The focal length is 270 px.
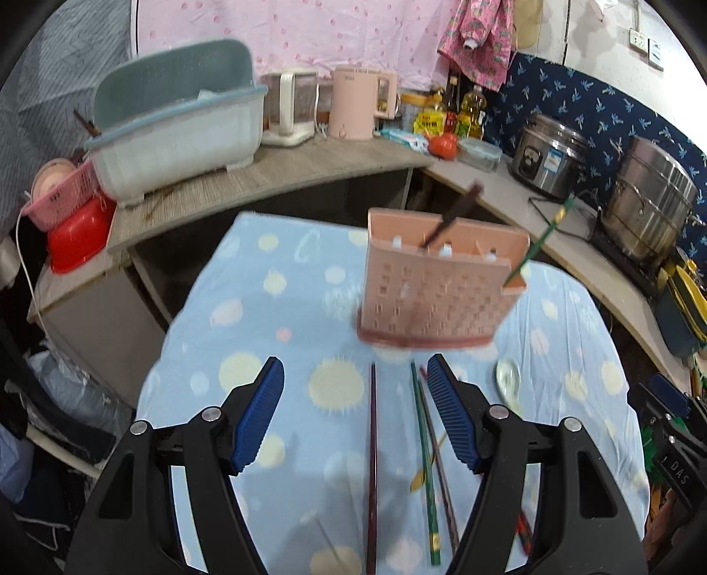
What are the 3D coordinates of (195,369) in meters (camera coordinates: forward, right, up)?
(0.268, -0.184, -0.095)

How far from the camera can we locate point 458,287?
25.2cm

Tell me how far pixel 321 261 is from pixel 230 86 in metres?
0.545

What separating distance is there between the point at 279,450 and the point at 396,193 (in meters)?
0.768

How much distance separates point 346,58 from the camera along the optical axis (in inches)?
26.31

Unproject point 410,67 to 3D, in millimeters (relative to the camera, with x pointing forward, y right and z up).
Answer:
(832, 232, 907)

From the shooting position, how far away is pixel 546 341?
334mm

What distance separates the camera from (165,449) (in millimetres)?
56

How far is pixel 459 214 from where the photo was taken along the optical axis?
0.580ft

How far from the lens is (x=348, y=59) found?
0.677 meters

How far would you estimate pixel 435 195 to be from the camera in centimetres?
84.6

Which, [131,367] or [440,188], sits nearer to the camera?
[131,367]

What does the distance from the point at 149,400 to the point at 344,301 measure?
289 millimetres

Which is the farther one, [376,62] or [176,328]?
[376,62]

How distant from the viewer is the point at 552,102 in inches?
26.14

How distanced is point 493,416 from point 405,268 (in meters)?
0.180

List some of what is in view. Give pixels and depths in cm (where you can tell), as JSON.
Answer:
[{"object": "pink perforated utensil holder", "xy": [442, 291], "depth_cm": 25.7}, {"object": "blue dish bin", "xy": [176, 119], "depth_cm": 34.7}, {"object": "green chopstick", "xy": [538, 241]}, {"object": "dark brown chopstick", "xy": [450, 217], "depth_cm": 18.4}, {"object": "pink basket", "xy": [66, 204]}, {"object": "dark red chopstick", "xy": [372, 450], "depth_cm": 23.4}]

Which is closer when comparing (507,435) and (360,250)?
(507,435)
